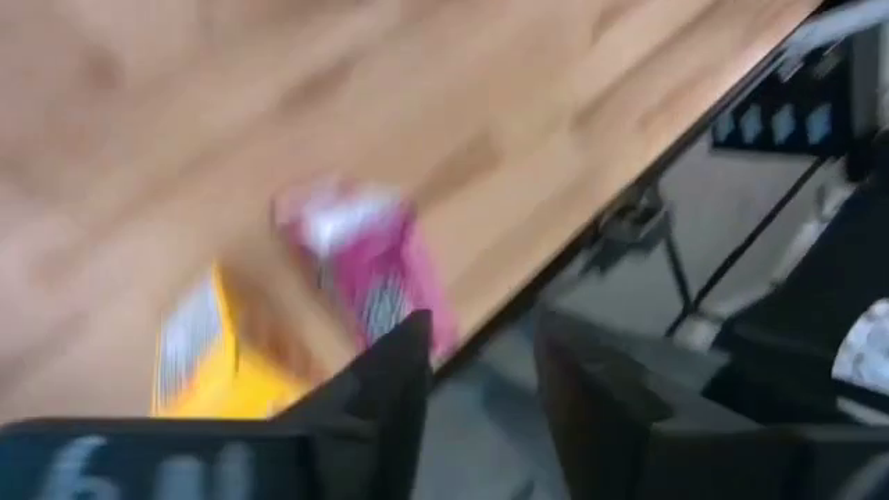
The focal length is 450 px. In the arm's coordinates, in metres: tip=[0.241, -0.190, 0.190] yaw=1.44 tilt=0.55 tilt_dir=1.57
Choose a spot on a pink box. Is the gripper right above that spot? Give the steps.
Pink box: pixel (368, 271)
Spot straight below the gripper: (366, 254)
Gap right in the picture ≈ 0.001 m
Gap up in the picture ≈ -0.008 m
Picture right, in the arm's axes = (cos(yaw), sin(yaw)) = (cos(1.44), sin(1.44)) = (0.130, 0.991)
Picture up, in the arm's axes = (-sin(yaw), cos(yaw)) = (-0.991, 0.130)
Move = gap right × picture right + gap up × picture up = 0.001 × (0.130, 0.991) + (-0.008) × (-0.991, 0.130) = (0.008, 0.000) m
Goal = tip + move = (0.241, -0.190) + (0.008, 0.000) = (0.249, -0.190) m
Length of the move = √(0.008² + 0.000²) = 0.008 m
Lined up (within 0.02 m)? 0.008 < 0.02, so yes
